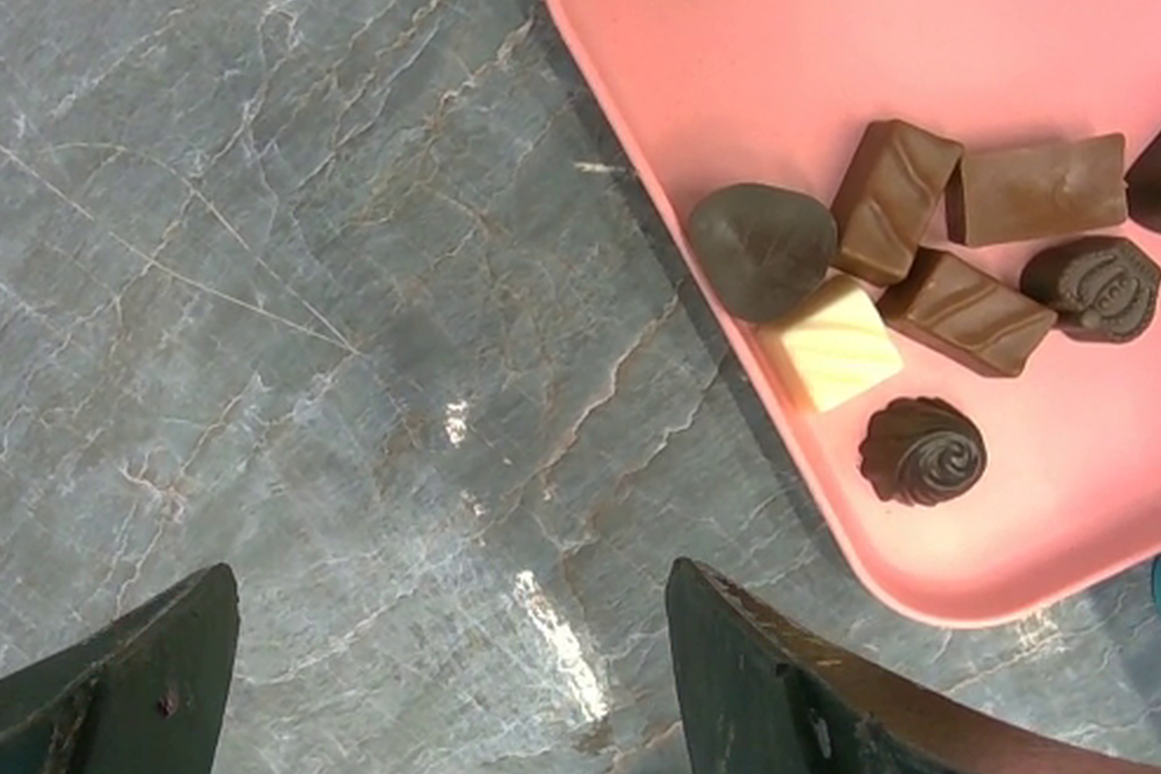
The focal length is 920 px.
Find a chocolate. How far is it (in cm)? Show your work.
Pixel: (1054, 186)
Opposite edges: (1030, 147), (1042, 238)
Size in pixels = sqrt((1042 - 1030)^2 + (238 - 147)^2) = 92 px
Physical size: about 2.1 cm
Distance = focal length * physical size / size in pixels = 920 * 2.1 / 92 = 21.0 cm
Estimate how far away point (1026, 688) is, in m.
0.25
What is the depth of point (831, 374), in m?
0.22
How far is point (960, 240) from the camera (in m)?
0.22
